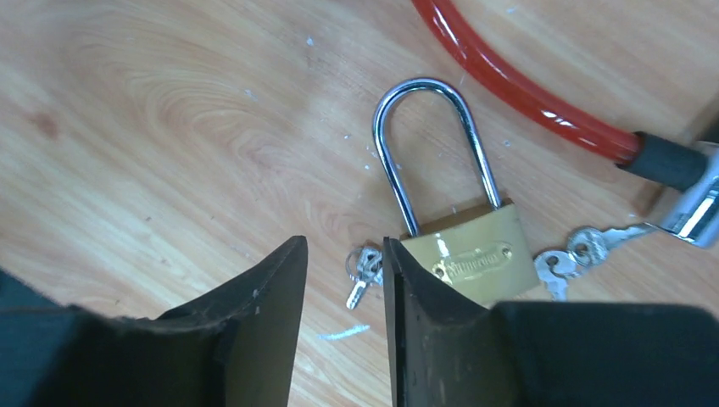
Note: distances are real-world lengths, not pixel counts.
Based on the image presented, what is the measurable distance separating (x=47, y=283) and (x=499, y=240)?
286 mm

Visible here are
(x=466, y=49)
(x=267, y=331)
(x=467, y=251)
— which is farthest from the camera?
(x=467, y=251)

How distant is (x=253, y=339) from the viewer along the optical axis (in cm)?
7.8

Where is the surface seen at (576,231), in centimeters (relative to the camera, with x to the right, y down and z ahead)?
(10.8, 1.5, 17.7)

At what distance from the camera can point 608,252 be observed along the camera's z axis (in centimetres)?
17.6

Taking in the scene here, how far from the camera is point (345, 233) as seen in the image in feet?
0.646

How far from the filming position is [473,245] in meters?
0.171

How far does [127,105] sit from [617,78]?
239 millimetres

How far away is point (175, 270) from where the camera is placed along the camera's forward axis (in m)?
0.222

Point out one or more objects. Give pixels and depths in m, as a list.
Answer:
- steel shackle [431, 144]: 0.176 m
- brass padlock [470, 254]: 0.172 m

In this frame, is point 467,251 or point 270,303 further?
point 467,251

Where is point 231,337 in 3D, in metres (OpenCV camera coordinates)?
(-0.022, 0.024, 0.065)

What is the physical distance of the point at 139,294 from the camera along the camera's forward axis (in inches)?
9.15

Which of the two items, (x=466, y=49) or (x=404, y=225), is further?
(x=404, y=225)

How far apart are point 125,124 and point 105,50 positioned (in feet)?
0.124

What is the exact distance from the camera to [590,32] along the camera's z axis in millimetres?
151

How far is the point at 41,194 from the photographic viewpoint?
22.1cm

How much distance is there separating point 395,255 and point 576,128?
0.324ft
